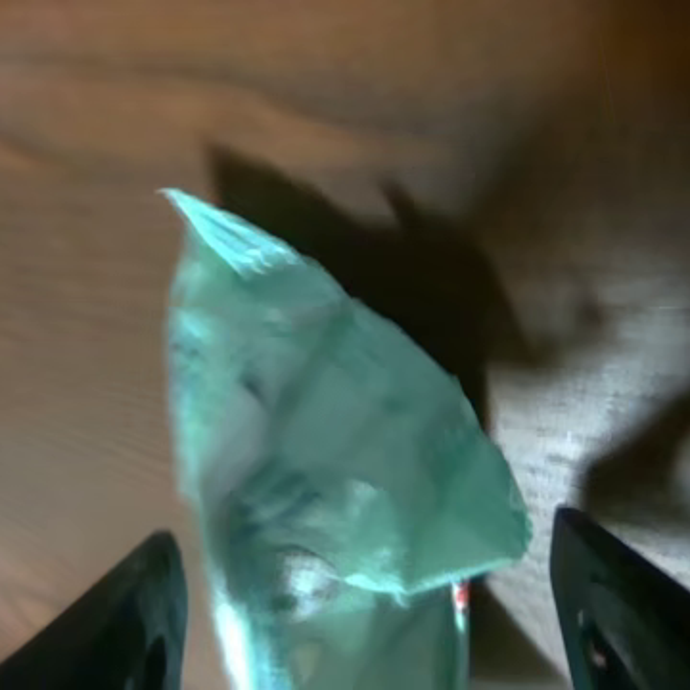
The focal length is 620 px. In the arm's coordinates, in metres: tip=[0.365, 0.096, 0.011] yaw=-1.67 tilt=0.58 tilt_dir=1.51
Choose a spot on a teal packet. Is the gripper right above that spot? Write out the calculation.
Teal packet: pixel (345, 482)
Spot straight below the gripper: (345, 570)
Offset right in the image: about -0.001 m
Offset up in the image: about 0.015 m
Image right, in the arm's axes = (cos(yaw), sin(yaw)) = (cos(-1.67), sin(-1.67)) = (-0.099, -0.995)
Image up, in the arm's axes = (-sin(yaw), cos(yaw)) = (0.995, -0.099)
Move = offset right * image right + offset up * image up = -0.001 * (-0.099, -0.995) + 0.015 * (0.995, -0.099) = (0.015, 0.000) m
New position = tip + move = (0.365, 0.096) + (0.015, 0.000) = (0.380, 0.096) m
Distance to move = sqrt(0.015^2 + 0.000^2) = 0.015 m
Lined up (within 0.02 m)? 0.015 < 0.02, so yes
